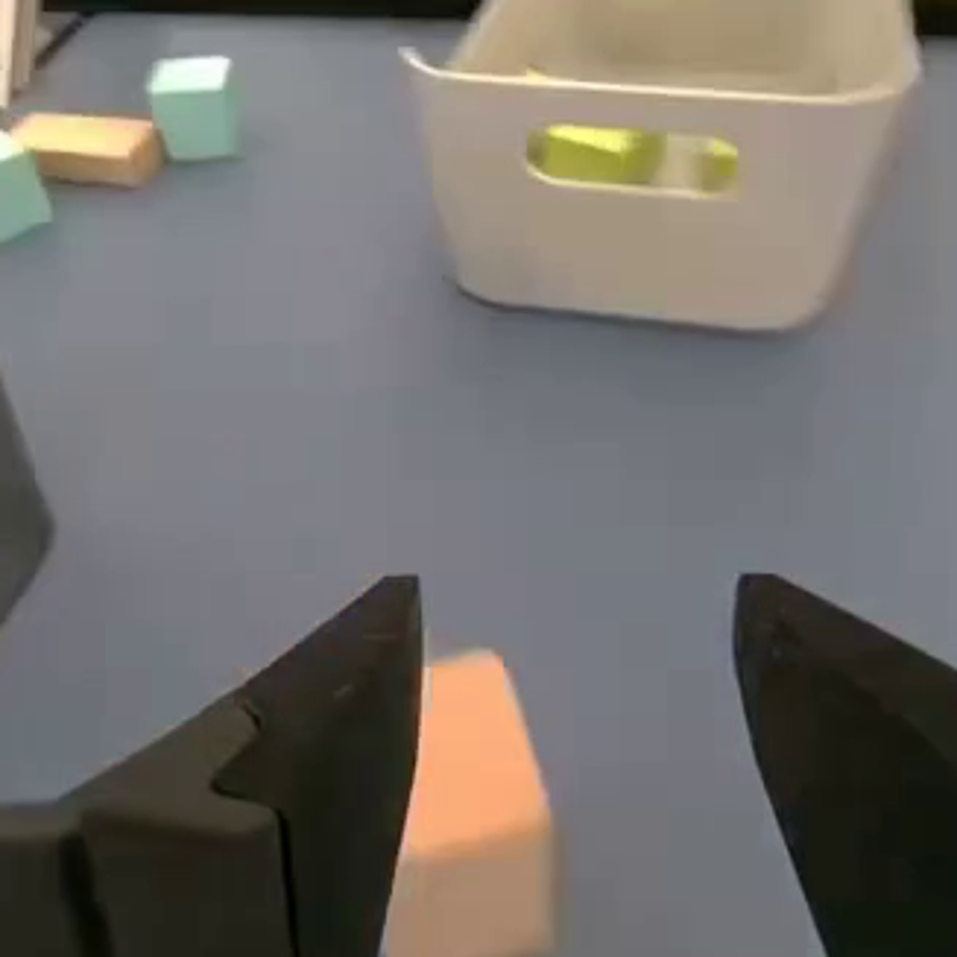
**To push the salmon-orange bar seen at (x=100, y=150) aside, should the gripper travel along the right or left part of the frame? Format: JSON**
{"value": "left"}

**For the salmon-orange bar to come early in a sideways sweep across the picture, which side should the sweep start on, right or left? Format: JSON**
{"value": "left"}

